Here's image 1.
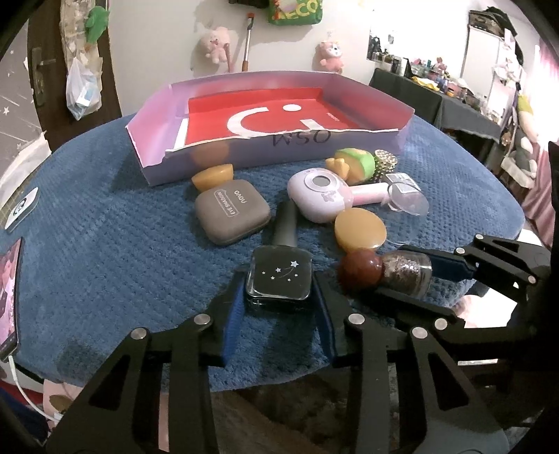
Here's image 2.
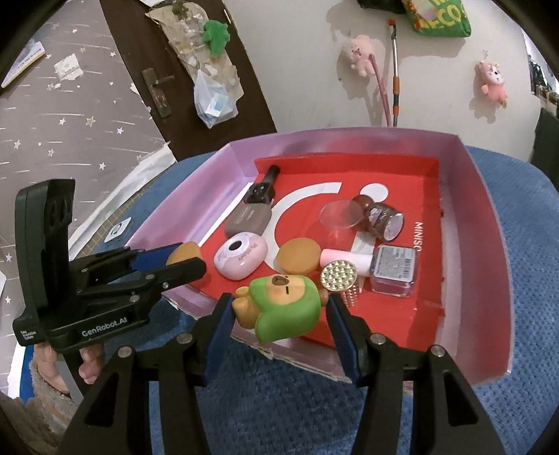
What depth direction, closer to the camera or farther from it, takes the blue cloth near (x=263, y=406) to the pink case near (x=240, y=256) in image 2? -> Farther.
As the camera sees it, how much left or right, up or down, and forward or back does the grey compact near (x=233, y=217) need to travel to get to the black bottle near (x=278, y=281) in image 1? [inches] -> 1.2 in right / 1.4 in down / 1.3 in back.
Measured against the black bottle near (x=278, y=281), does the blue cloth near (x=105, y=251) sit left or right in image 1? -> Left.
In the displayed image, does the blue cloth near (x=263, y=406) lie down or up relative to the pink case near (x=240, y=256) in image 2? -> Down.
